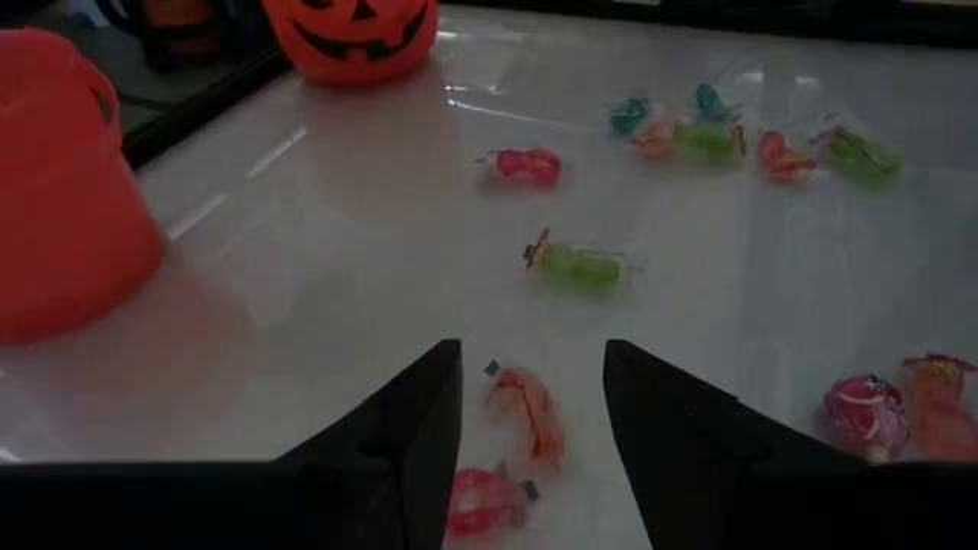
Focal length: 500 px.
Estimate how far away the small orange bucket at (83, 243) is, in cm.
26.4
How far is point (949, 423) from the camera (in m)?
0.199
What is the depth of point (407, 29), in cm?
42.3
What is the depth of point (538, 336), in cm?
25.2
